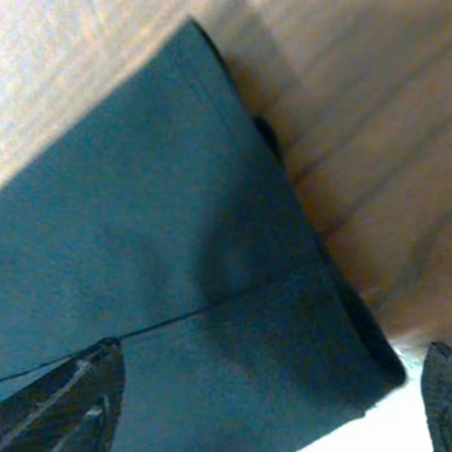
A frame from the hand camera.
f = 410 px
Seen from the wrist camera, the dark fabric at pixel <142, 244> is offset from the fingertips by 2 inches left.
